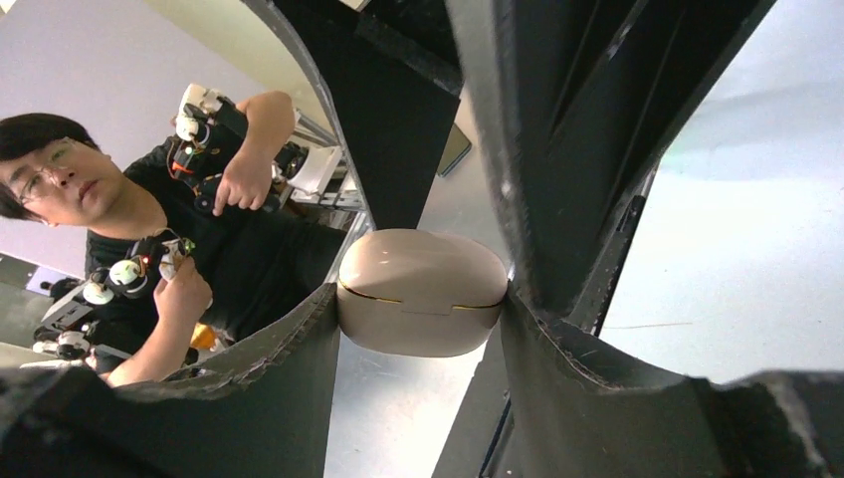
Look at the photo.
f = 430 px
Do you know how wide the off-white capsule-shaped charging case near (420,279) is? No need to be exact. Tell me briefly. The off-white capsule-shaped charging case near (420,279) is approximately 5 centimeters in width.
